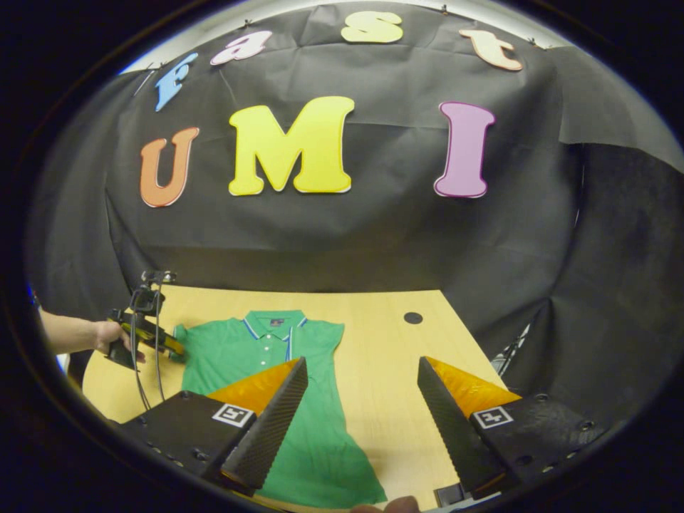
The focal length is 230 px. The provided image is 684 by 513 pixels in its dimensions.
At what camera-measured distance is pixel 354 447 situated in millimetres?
241

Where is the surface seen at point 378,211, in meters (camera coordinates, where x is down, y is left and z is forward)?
(-0.136, -0.094, 0.597)

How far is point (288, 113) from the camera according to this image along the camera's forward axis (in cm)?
49.8

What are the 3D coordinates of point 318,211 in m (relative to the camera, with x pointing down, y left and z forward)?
(-0.137, 0.061, 0.609)

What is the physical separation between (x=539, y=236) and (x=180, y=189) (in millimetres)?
1163

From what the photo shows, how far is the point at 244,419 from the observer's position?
6.0 cm

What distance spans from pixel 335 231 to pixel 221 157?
0.429 m

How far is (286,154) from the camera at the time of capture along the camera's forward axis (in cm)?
54.8

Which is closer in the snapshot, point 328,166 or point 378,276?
point 328,166

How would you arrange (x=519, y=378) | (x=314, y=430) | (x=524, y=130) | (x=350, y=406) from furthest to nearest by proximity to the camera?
(x=519, y=378) > (x=524, y=130) > (x=350, y=406) > (x=314, y=430)

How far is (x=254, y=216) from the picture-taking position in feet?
2.062

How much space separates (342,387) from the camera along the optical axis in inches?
14.94

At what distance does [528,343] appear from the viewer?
26.27 inches

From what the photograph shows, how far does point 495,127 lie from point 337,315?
2.462 feet

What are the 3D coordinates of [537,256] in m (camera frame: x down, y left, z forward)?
(-0.022, -0.632, 0.569)

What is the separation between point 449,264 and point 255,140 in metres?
0.698

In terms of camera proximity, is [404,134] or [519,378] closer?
[404,134]

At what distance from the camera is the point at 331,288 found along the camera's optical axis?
2.398ft

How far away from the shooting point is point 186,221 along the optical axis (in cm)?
64.7

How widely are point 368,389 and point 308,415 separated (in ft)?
0.434

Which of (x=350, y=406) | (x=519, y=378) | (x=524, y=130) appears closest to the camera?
(x=350, y=406)

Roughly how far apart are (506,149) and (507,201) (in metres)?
0.178
